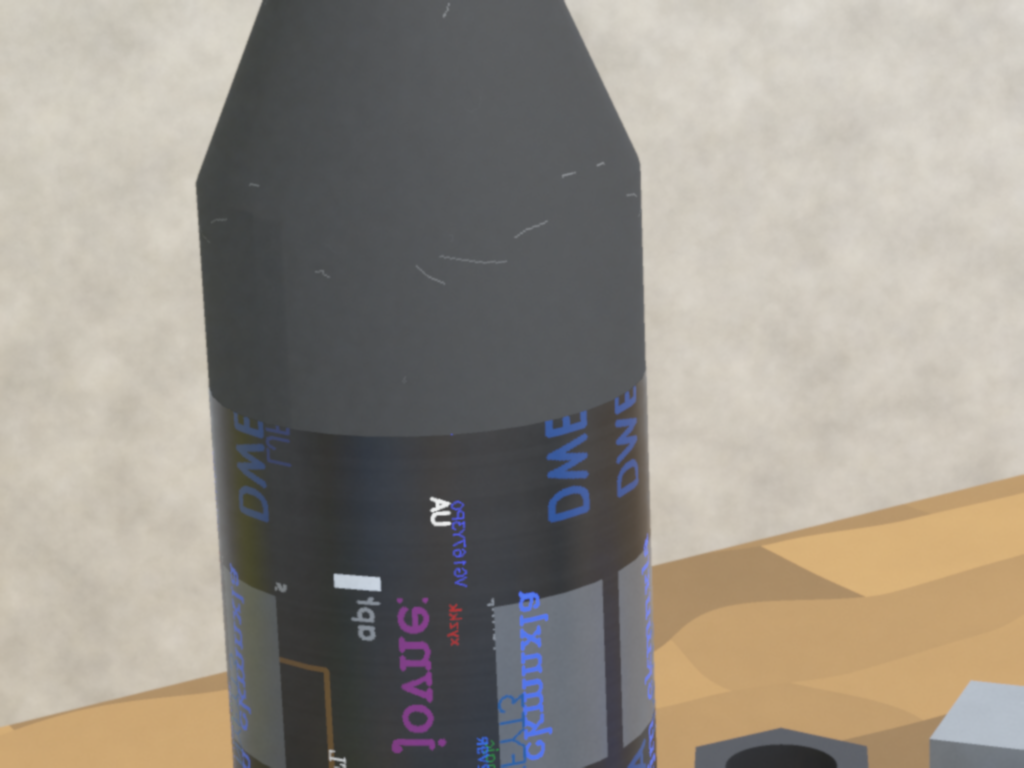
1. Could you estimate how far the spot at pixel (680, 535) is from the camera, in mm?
About 2912mm.
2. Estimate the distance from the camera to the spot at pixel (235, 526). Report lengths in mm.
About 557mm.
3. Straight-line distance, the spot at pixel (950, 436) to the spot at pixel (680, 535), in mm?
About 255mm.
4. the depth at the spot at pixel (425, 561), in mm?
About 538mm.
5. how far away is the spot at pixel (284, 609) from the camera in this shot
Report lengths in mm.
About 550mm.
